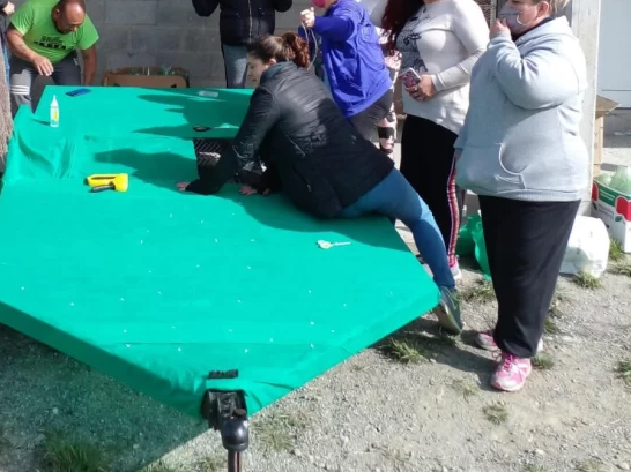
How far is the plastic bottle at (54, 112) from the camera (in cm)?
452.7
